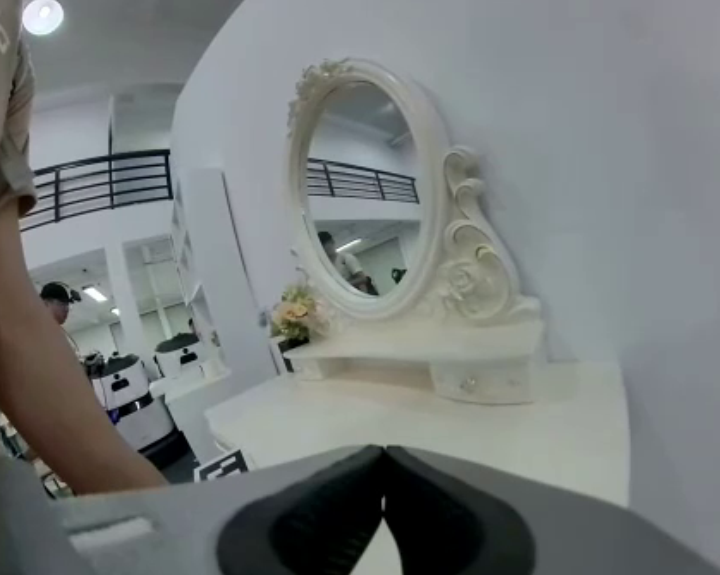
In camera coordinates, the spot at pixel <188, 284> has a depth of 187.0 cm.
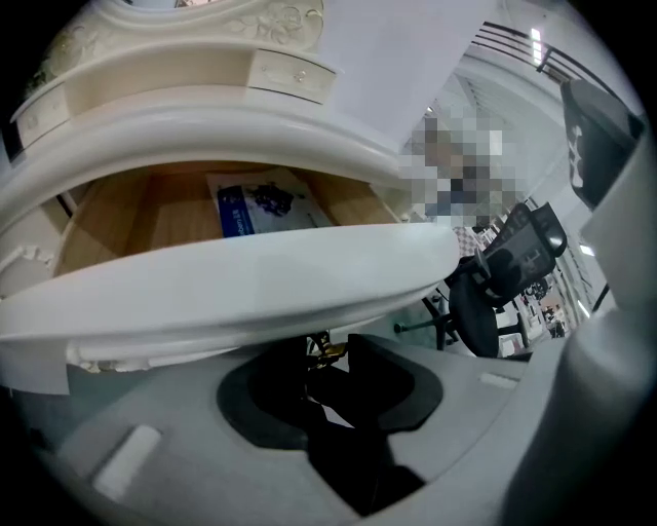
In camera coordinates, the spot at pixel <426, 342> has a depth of 104.7 cm.
